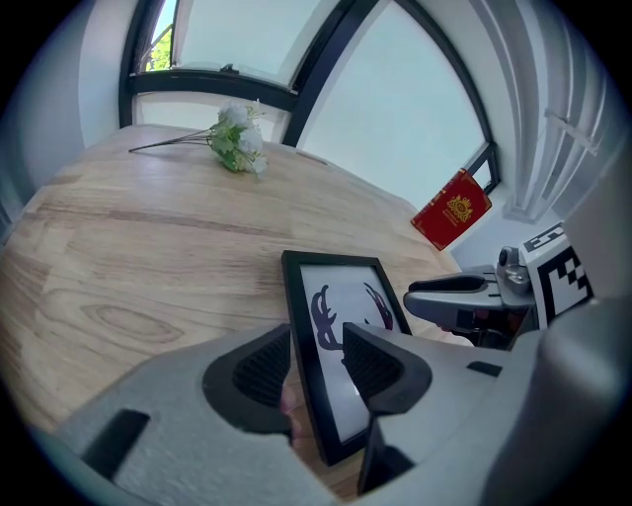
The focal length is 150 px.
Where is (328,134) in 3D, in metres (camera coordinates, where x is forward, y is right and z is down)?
(0.735, 0.071, -0.683)

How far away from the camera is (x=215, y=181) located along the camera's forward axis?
20.0 centimetres

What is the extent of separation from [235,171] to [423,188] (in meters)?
1.598

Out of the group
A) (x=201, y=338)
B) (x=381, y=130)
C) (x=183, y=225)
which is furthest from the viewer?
(x=381, y=130)

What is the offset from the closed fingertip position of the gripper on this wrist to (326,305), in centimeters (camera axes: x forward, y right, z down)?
(3.6, 0.2, 0.1)

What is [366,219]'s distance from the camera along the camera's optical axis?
13.24 inches

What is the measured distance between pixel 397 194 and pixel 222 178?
4.578 feet

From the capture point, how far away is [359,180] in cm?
55.0

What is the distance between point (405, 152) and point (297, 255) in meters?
1.232

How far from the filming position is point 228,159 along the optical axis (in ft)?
0.679

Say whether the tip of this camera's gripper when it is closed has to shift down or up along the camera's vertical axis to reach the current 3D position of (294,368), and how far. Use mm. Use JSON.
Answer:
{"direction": "down", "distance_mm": 44}

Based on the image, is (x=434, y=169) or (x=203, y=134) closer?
(x=203, y=134)

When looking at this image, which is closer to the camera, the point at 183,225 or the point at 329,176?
the point at 183,225

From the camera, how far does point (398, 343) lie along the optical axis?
6.7 centimetres

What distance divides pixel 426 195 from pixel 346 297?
169.4 centimetres

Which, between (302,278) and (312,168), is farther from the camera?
(312,168)

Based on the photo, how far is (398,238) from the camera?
0.359m

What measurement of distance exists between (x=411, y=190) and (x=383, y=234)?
125.2 cm

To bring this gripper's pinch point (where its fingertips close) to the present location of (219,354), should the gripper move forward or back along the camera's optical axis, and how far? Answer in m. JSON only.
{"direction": "back", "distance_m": 0.052}

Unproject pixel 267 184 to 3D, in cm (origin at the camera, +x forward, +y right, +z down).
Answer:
(25.2, -9.0, -12.5)

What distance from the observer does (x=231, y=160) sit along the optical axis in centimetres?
20.8

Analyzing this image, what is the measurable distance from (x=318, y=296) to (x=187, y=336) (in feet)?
0.400

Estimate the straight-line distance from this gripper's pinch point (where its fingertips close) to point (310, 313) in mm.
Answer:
27

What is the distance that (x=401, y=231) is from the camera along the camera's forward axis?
40.2 centimetres

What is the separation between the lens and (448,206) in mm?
408

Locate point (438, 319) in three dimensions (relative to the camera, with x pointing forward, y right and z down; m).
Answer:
(0.114, 0.119, 0.066)

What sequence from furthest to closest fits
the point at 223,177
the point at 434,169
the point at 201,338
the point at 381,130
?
the point at 434,169
the point at 381,130
the point at 223,177
the point at 201,338
